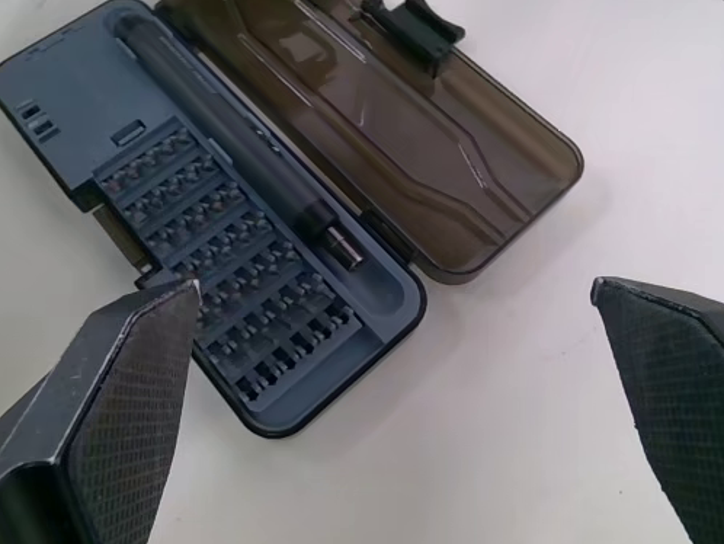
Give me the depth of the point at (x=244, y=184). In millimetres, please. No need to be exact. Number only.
228
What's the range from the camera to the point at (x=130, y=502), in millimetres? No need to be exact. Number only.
68
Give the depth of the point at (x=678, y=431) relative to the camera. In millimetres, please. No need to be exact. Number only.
81
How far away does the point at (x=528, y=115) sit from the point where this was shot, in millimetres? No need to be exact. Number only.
250
